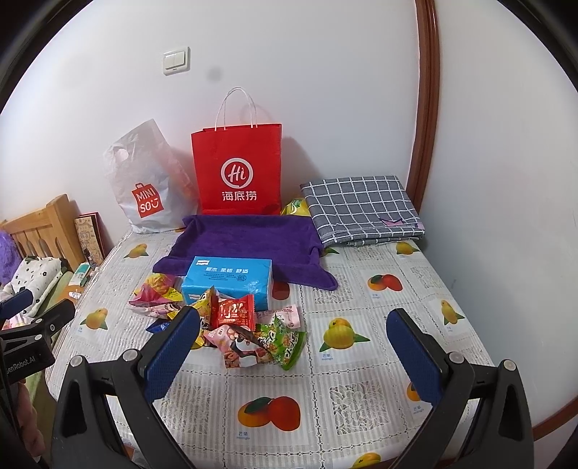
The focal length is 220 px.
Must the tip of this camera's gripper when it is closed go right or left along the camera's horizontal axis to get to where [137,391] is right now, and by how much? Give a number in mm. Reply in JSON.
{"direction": "left", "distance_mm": 49}

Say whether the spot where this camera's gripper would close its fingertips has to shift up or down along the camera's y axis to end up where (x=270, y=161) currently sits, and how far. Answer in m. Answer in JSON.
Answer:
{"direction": "up", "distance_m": 0.248}

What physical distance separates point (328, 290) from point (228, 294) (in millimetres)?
193

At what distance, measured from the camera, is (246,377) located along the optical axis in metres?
0.28

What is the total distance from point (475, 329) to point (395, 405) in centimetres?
40.7

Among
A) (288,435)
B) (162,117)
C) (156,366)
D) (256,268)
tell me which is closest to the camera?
(156,366)

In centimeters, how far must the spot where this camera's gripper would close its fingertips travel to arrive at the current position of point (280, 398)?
21.5

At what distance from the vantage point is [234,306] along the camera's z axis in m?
0.32

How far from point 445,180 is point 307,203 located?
0.45m

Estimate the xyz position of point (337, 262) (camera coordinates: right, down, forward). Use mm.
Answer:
(102, 38, 505)

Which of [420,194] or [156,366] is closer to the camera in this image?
[156,366]

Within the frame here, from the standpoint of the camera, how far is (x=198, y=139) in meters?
0.47

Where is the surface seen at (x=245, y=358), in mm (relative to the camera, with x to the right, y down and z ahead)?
(-64, 152, 267)

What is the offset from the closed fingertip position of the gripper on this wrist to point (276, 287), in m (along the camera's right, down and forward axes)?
(-0.034, 0.047, 0.303)

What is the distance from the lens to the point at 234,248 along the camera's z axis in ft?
1.74

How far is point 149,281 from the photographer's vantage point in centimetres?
34.5

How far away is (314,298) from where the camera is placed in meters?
0.41

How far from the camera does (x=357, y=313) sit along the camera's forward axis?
0.38 metres

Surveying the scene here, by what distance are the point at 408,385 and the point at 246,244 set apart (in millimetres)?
465

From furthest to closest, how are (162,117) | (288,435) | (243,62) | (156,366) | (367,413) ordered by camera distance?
(162,117) → (243,62) → (367,413) → (288,435) → (156,366)

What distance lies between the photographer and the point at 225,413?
8.91 inches

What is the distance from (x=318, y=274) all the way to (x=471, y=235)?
455 mm

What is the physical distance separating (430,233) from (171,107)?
94.8cm

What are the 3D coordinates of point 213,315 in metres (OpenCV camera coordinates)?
(-0.123, 0.107, 0.314)

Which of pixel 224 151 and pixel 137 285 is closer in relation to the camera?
pixel 137 285

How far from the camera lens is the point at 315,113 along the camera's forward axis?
0.58 m

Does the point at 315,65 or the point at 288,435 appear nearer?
the point at 288,435
